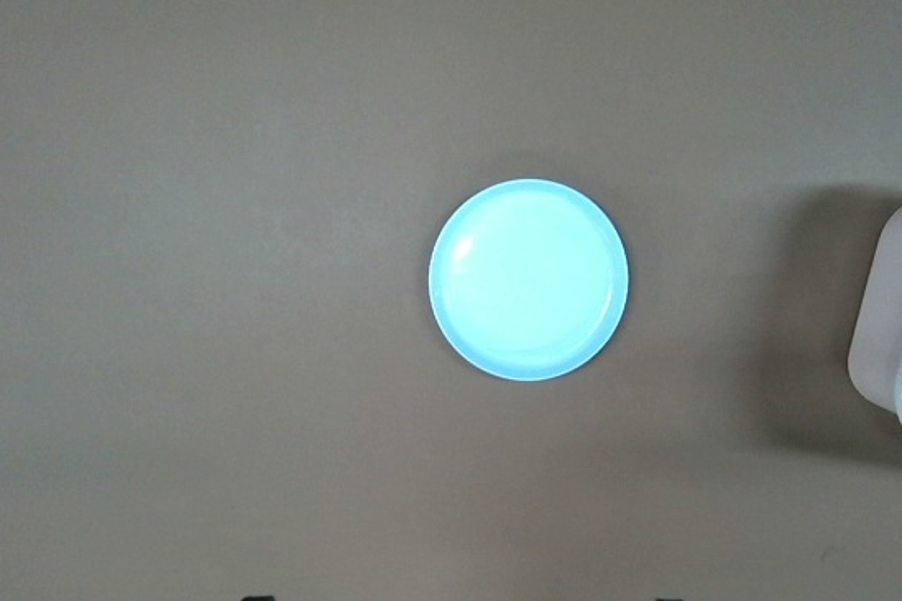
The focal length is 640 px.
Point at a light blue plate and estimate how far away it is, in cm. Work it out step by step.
Position in the image: (529, 260)
Edges: (528, 179), (528, 380)
Size in pixels = 380 - 179 = 201 px
Real size ≈ 18.6 cm
Depth = focal length × real size / size in pixels = 640 × 18.6 / 201 = 59.2 cm
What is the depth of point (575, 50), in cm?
57.4
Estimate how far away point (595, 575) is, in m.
0.67
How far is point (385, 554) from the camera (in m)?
0.67
